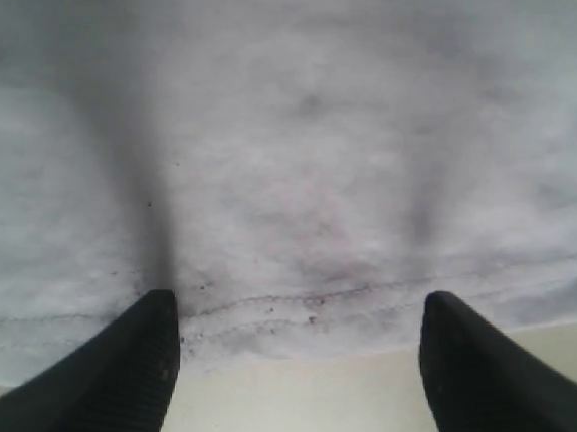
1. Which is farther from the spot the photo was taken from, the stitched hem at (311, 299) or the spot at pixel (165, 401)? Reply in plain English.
It's the stitched hem at (311, 299).
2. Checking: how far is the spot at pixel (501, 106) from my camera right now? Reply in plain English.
5.0 inches from the camera.
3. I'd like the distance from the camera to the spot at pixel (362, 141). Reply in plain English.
5.0 inches, roughly.
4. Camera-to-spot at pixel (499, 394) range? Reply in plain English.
Depth: 3.2 inches.
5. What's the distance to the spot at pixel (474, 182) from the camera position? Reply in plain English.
5.3 inches.
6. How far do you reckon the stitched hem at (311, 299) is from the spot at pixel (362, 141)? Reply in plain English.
Estimated: 1.9 inches.
